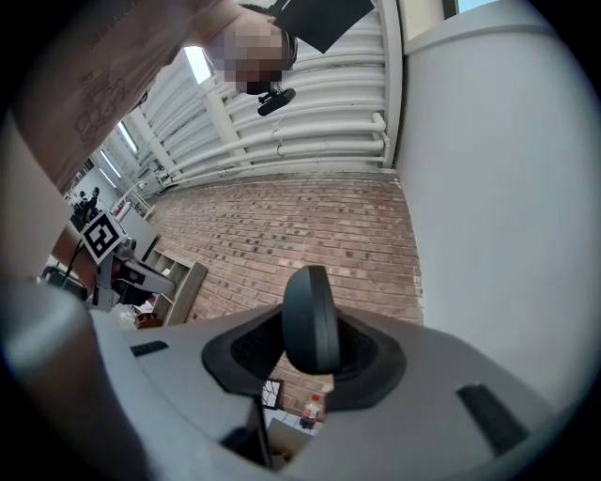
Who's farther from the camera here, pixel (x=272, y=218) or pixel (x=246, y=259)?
pixel (x=272, y=218)
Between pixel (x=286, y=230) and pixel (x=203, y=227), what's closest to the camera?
pixel (x=286, y=230)
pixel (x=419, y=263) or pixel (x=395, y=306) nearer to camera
pixel (x=395, y=306)
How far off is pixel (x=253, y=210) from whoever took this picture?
124.7 cm
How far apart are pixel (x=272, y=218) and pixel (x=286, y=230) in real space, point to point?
19.6 cm
